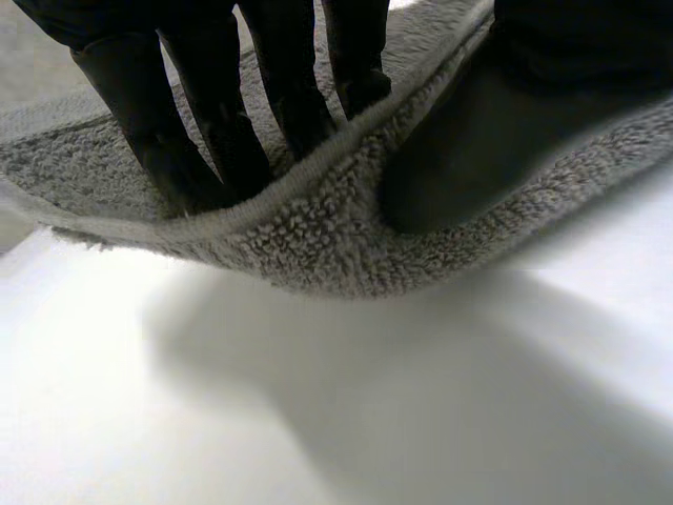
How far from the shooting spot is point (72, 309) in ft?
1.116

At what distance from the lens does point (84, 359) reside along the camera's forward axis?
0.293 metres

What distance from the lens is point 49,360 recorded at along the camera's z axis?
30.6 cm

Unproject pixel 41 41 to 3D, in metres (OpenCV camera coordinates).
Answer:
(-0.370, -0.268, 0.512)

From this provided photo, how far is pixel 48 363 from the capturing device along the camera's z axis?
30.3 cm

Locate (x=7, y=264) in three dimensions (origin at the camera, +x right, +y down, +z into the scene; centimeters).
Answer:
(-38.6, 1.0, 47.8)

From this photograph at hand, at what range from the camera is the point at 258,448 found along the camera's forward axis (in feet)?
0.666

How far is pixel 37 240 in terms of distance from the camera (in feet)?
1.622

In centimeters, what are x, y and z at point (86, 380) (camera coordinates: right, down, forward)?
(-17.1, 8.5, 27.8)

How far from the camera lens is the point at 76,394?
274 millimetres

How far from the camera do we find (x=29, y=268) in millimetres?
443

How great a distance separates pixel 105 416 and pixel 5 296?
10.21 inches

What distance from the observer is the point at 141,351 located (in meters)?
0.278
